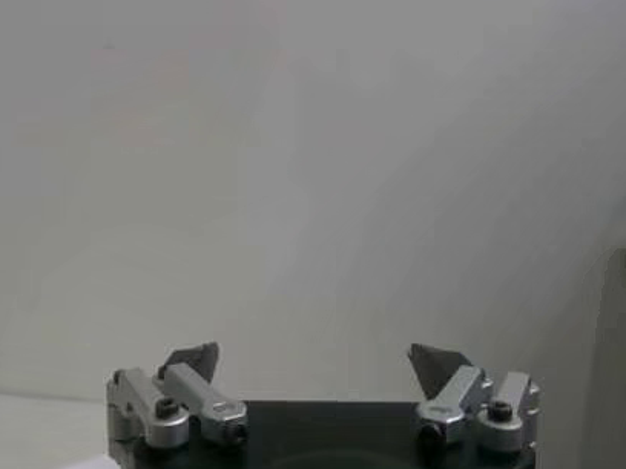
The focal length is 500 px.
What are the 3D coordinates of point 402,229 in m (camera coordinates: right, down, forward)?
(0.117, -0.007, 0.664)

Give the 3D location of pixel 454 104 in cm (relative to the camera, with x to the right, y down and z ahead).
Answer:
(18.5, -17.0, 66.6)

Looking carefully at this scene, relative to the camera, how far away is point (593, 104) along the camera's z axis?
67.7cm

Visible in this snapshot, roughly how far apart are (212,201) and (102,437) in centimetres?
30.3

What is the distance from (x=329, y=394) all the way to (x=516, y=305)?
0.902 feet

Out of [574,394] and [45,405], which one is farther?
[574,394]

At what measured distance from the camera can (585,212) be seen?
681mm

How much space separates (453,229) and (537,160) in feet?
0.475

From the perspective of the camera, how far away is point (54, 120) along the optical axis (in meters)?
0.640

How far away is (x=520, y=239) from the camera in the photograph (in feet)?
2.216

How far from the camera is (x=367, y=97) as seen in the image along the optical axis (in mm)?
659

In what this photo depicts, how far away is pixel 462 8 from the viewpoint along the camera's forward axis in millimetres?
664

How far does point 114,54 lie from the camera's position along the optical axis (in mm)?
643

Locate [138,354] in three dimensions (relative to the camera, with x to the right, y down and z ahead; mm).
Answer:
(-227, 156, 642)

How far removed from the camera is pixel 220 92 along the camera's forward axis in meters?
0.649

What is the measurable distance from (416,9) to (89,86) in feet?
1.439

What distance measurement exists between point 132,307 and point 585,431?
62.6cm

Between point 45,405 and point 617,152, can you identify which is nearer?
point 45,405

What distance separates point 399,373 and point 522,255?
0.226m

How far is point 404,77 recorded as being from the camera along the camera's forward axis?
661 millimetres
